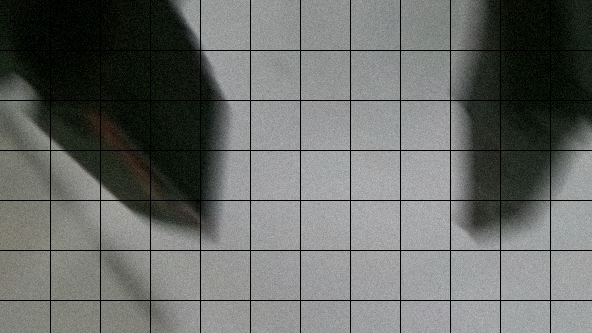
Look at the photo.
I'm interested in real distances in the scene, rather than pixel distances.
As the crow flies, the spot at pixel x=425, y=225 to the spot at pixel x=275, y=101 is 5.4cm.
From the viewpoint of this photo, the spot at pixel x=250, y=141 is 18.6cm away.
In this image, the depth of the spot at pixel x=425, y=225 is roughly 18.8cm.
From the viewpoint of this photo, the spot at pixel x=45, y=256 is 19.1cm away.
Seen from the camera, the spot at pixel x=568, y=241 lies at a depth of 18.2cm.
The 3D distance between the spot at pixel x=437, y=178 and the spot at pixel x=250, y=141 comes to 5.1cm.
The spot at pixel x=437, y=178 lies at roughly 18.0cm from the camera.
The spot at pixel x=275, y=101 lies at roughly 17.8cm from the camera.
